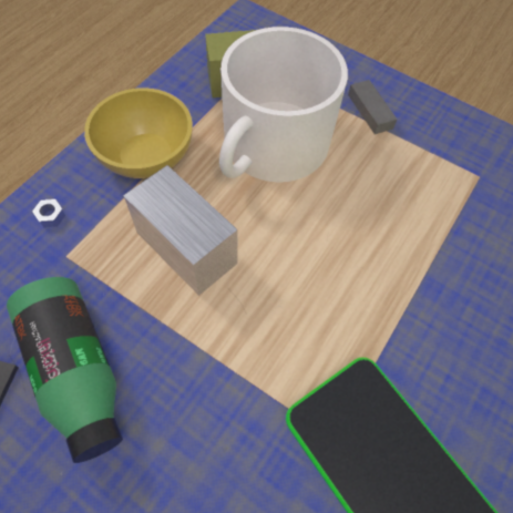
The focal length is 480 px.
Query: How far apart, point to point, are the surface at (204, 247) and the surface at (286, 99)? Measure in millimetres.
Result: 197 millimeters
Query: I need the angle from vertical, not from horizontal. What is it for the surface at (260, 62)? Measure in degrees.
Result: 0°
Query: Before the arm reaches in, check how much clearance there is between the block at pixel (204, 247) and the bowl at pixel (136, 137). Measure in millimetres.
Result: 16 millimeters
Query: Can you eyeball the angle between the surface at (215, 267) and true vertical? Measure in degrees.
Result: 0°
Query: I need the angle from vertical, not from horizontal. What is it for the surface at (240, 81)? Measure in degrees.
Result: 0°
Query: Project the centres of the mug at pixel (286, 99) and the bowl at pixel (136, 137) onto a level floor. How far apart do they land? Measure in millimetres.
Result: 116 millimeters
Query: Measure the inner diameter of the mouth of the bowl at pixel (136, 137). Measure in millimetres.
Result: 79 millimeters
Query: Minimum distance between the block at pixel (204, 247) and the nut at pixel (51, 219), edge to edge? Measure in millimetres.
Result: 61 millimeters
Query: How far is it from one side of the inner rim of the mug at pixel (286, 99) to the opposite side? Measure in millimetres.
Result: 86 millimeters
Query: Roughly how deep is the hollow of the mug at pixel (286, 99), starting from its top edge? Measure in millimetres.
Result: 74 millimeters
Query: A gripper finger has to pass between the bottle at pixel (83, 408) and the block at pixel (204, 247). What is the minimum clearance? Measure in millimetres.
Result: 61 millimeters
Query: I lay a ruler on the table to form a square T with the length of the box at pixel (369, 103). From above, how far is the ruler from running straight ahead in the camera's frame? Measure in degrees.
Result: 68°
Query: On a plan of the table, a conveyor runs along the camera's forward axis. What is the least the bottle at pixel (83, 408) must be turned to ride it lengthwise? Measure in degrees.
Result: 32°
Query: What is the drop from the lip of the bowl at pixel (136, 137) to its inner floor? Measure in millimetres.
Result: 32 millimeters
